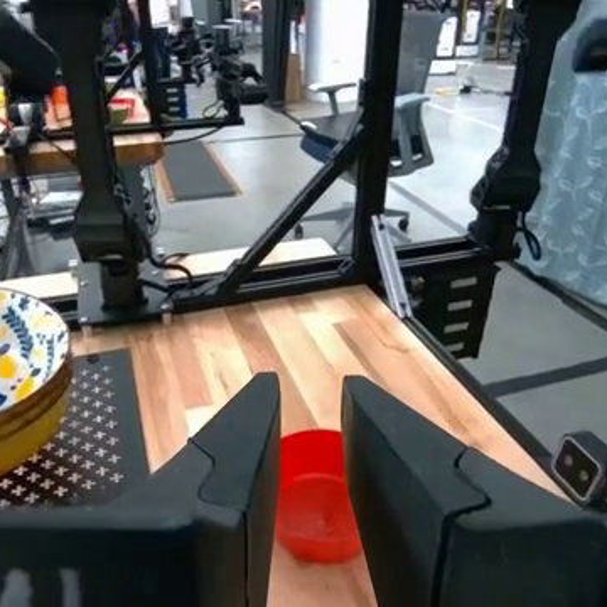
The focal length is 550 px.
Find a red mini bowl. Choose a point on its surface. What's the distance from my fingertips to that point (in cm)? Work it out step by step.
Where the fingertips would meet: pixel (320, 404), depth ≈ 11.0 cm
Red mini bowl: pixel (317, 520), depth ≈ 47.9 cm
Forward = object depth - fingertip depth = 47.9 - 11.0 = 36.9 cm
Right of the fingertips ≈ 3.2 cm
Down from the fingertips ≈ 16.7 cm
Straight-line distance = √(forward² + right² + down²) = √(36.9² + 3.2² + 16.7²) = 40.6 cm
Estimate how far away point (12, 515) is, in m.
0.035
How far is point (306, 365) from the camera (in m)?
0.680
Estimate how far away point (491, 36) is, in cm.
501.9
